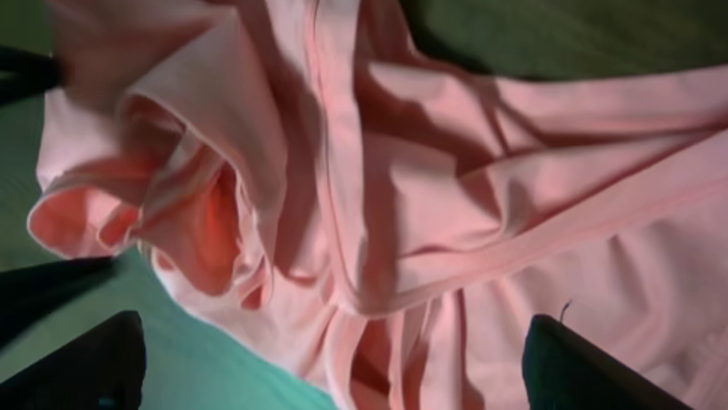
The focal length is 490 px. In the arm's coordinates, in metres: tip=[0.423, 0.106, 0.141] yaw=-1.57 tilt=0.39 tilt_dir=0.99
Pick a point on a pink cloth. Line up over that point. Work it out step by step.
Pink cloth: pixel (377, 200)
Where the gripper would land: (429, 196)
Error right in the image ≈ -0.022 m
Error up in the image ≈ -0.003 m
Image right, in the arm's axes = (cos(yaw), sin(yaw)) = (cos(-1.57), sin(-1.57)) = (0.001, -1.000)
Image up, in the arm's axes = (-sin(yaw), cos(yaw)) = (1.000, 0.001)
Move = error right * image right + error up * image up = -0.022 * (0.001, -1.000) + (-0.003) * (1.000, 0.001) = (-0.003, 0.022) m
Goal = tip + move = (0.423, 0.106) + (-0.003, 0.022) = (0.420, 0.128) m
Distance to move = sqrt((-0.003)^2 + 0.022^2) = 0.022 m
Already lined up (within 0.02 m)? 0.022 >= 0.02, so no
